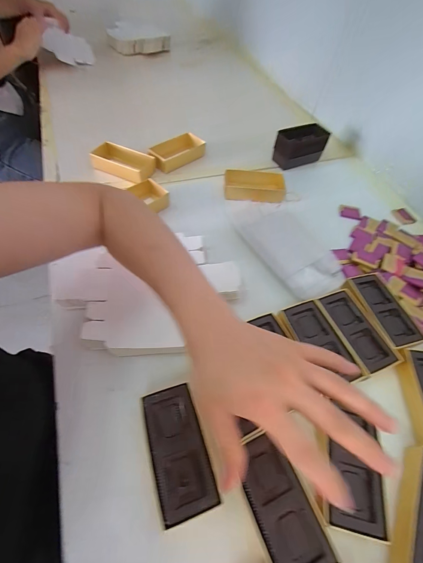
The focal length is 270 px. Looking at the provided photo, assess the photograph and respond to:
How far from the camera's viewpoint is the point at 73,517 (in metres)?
0.256

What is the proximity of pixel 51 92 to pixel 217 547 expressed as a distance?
116.8 cm

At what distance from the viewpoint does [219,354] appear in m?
0.220

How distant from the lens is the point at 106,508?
0.260 m

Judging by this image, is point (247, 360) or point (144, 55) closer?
point (247, 360)

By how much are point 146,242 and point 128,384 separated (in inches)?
6.83

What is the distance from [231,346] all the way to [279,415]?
61 mm

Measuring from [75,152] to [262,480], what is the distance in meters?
1.196

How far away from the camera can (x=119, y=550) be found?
0.245 metres

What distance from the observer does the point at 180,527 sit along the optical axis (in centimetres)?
25.3

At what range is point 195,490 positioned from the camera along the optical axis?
0.825 ft

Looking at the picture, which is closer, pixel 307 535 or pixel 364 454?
pixel 364 454

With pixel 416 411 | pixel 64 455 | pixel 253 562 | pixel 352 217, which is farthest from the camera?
pixel 352 217

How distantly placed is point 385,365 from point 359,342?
0.037 meters

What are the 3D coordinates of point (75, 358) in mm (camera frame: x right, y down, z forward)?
(-170, 96, 340)

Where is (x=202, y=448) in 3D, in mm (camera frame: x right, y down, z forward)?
(-9, 165, 271)

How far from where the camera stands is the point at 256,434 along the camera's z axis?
0.278 m

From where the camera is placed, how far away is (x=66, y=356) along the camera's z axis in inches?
13.45

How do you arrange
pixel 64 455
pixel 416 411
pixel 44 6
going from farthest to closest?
pixel 44 6
pixel 416 411
pixel 64 455

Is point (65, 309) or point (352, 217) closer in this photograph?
point (65, 309)

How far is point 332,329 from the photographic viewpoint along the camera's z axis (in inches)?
14.44

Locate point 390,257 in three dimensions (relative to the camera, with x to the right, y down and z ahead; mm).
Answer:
(303, -40, 465)

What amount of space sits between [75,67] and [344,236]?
892mm
